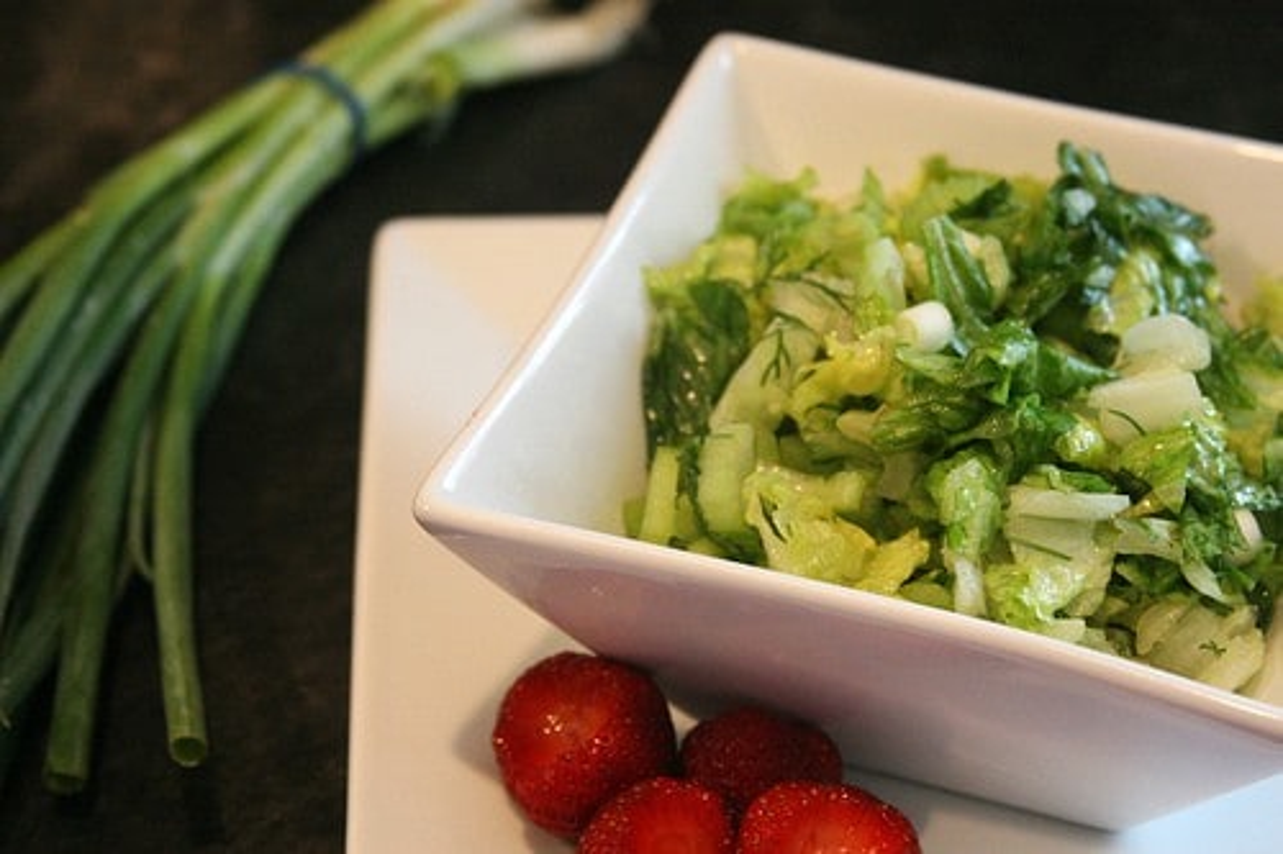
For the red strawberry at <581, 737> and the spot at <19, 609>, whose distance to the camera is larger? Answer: The spot at <19, 609> is more distant.
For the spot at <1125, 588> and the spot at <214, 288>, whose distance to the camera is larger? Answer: The spot at <214, 288> is more distant.
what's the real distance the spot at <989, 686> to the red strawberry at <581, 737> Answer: Straight line: 7 centimetres.
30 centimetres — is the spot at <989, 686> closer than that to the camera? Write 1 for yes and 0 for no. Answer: 0
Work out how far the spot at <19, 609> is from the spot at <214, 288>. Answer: 10 centimetres
